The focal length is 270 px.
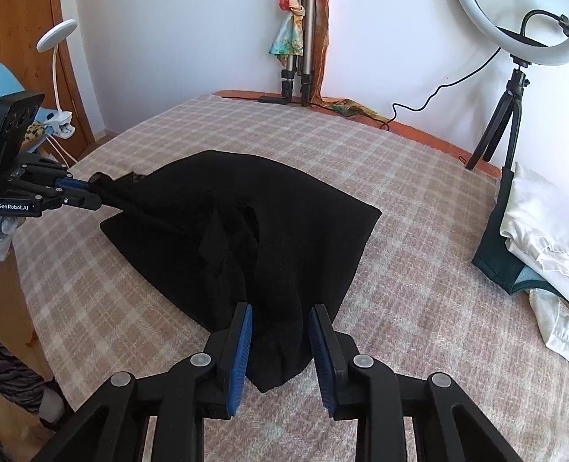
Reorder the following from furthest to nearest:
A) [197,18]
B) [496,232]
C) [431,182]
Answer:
[197,18] > [431,182] > [496,232]

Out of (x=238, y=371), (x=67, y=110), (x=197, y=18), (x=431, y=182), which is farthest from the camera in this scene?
(x=67, y=110)

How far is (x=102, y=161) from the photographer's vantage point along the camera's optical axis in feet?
1.320

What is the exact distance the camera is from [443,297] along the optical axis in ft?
0.645

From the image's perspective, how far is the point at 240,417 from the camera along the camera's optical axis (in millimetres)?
139

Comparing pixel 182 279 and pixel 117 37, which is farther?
pixel 117 37

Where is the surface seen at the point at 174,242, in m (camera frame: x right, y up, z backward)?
(-0.104, -0.010, -0.241)

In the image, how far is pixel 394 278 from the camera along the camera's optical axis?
215 mm

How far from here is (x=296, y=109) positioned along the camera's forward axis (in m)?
0.504

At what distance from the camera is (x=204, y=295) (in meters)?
0.197

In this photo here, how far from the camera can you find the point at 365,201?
0.955 ft

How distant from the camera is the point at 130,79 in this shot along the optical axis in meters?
0.920

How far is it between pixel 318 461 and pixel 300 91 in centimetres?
61.1

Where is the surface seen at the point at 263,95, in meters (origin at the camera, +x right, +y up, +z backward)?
(-0.048, 0.331, -0.594)

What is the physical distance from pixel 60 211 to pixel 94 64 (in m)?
1.341

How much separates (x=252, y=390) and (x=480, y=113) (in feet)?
1.766

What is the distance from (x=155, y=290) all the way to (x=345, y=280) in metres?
0.159

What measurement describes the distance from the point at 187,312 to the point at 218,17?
2.408ft

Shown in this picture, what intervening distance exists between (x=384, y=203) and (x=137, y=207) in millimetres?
266

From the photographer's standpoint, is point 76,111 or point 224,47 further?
point 76,111

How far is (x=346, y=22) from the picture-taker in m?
0.399

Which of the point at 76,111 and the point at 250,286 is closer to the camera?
the point at 250,286

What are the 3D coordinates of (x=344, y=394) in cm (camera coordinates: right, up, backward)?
(1.7, -4.6, -6.5)
